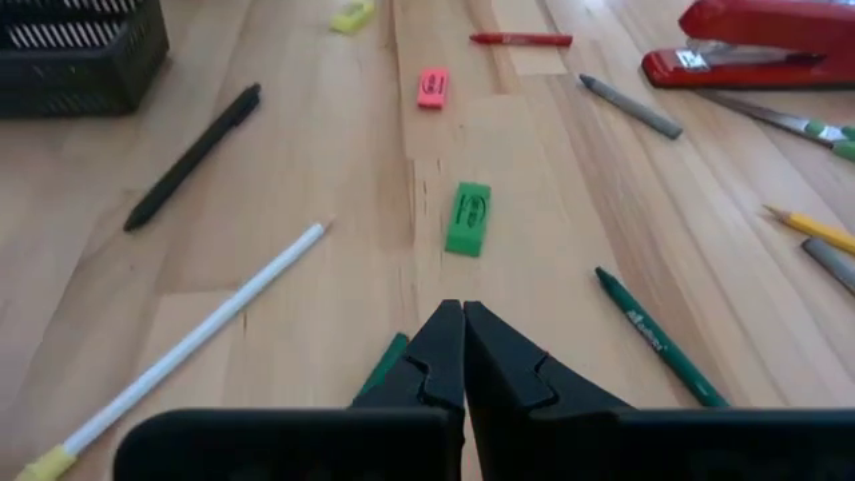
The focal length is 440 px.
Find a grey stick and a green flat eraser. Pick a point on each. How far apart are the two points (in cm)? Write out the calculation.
Grey stick: pixel (631, 107), depth ≈ 31.3 cm
Green flat eraser: pixel (468, 218), depth ≈ 24.8 cm
Offset across the image ≈ 15.1 cm
Depth offset = 31.3 - 24.8 = 6.5 cm
Distance = √(offset across the image² + depth offset²) = √(15.1² + 6.5²) = 16.4 cm
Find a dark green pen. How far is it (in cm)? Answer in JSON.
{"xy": [660, 337], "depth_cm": 20.6}
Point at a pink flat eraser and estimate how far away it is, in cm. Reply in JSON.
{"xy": [432, 88], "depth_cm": 32.4}
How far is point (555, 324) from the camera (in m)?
0.216
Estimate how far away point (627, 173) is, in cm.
28.0
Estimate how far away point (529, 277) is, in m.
0.232
